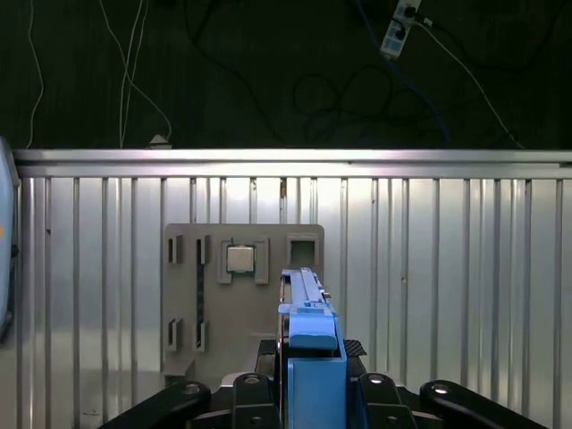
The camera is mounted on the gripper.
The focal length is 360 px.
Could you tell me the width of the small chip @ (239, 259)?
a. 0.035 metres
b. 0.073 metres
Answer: a
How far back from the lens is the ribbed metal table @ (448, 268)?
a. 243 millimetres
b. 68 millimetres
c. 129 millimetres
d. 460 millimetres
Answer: d
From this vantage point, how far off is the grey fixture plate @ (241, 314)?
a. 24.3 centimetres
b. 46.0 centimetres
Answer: b
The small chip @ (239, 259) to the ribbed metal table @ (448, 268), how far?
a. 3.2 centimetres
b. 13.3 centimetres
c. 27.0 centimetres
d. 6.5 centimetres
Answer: c
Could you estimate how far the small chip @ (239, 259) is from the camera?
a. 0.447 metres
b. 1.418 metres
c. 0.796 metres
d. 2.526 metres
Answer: a
